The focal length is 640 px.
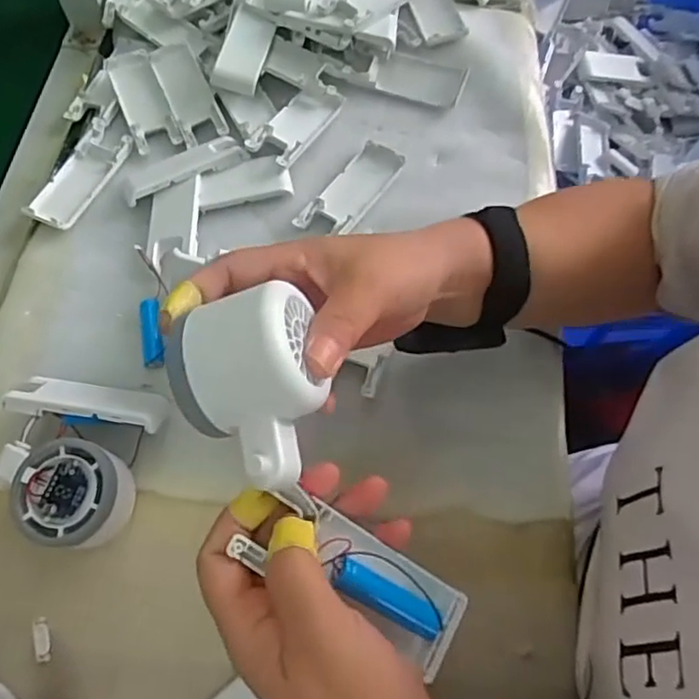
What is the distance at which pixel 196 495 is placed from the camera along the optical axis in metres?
0.41

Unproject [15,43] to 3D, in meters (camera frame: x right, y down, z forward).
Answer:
(-0.382, -0.351, 0.668)

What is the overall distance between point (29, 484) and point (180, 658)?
0.429ft

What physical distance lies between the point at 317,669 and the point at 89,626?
8.20 inches

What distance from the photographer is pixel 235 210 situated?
19.45 inches

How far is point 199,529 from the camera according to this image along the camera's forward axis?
40.1 centimetres

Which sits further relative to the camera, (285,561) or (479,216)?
(479,216)

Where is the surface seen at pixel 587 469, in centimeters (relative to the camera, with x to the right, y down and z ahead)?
(17.6, 8.6, 50.6)

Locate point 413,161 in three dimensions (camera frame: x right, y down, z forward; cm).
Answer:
(5.0, -15.5, 51.2)

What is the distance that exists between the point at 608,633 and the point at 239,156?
1.288 feet

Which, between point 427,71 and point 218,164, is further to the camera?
point 427,71

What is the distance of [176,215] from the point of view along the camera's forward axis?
0.47 m

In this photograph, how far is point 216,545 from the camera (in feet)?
0.91

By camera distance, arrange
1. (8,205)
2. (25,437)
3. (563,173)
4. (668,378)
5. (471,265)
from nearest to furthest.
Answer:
(668,378) < (471,265) < (25,437) < (8,205) < (563,173)

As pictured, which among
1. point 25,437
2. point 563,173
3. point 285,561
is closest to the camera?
point 285,561

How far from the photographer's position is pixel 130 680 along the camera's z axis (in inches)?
14.64

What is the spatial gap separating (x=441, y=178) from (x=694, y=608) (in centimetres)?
34.8

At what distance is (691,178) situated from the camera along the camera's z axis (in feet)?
1.20

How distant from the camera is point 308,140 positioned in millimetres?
509

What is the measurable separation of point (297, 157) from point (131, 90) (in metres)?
0.16

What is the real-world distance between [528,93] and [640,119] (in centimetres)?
26.4

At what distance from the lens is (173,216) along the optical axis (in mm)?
475
